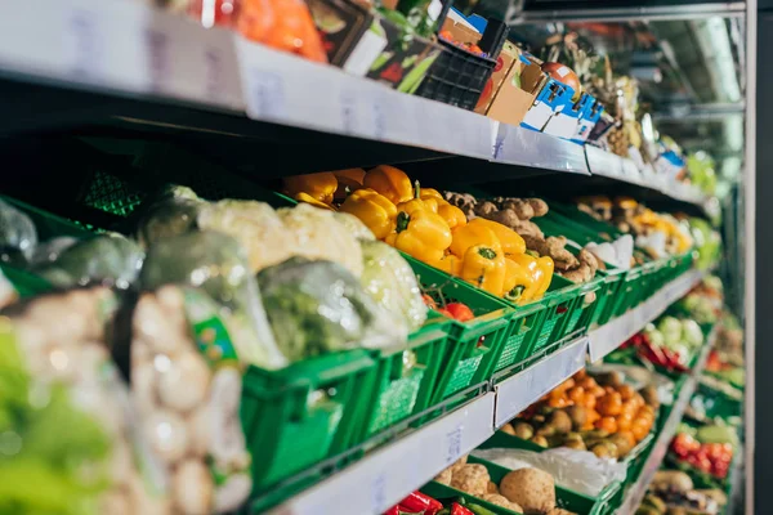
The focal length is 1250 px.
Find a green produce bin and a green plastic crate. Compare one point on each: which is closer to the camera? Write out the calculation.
Green produce bin: pixel (465, 335), depth ≈ 171.3 cm
Green plastic crate: pixel (303, 412), depth ≈ 136.6 cm
Comparison: 136.6 < 171.3
Closer to the camera: green plastic crate
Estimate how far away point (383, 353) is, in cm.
150.3
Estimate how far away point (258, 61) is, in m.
1.347
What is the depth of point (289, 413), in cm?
135.3
